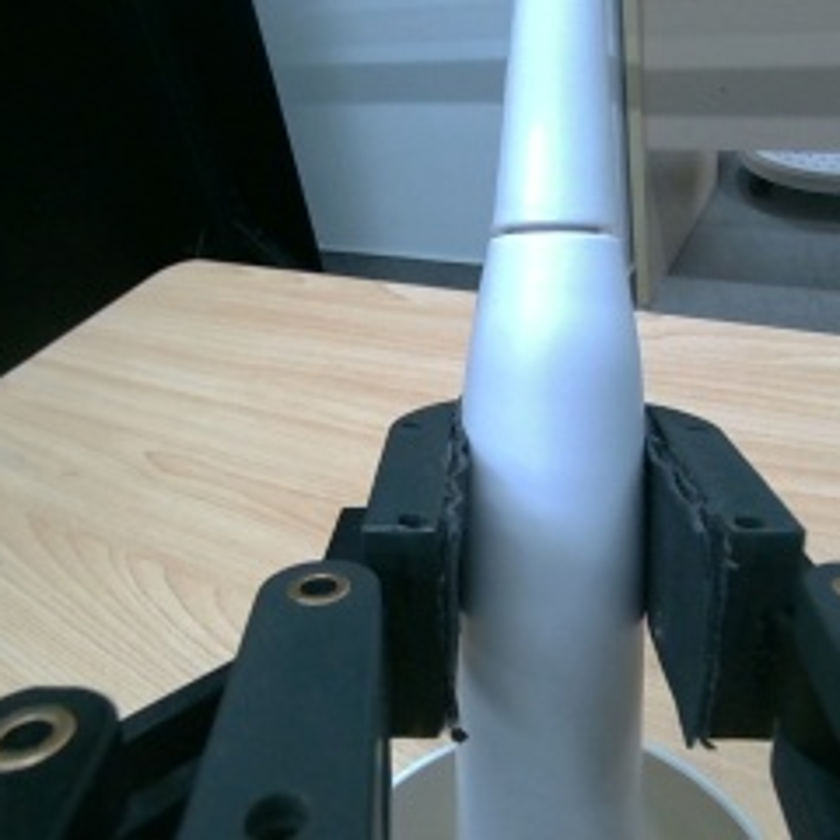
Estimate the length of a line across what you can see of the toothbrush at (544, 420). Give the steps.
Physical size ≈ 2.2 cm
Edge pixels: (463, 420), (642, 420)
Apparent size = 642 − 463 = 179 px
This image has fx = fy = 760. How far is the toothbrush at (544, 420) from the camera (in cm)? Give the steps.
Distance = focal length × physical size ÷ apparent size = 760 × 2.2 ÷ 179 = 9.3 cm
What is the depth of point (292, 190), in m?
1.399
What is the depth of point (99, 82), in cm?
116.2
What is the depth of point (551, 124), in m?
0.093
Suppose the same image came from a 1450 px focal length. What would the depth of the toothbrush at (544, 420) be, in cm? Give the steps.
Distance = focal length × physical size ÷ apparent size = 1450 × 2.2 ÷ 179 = 17.8 cm
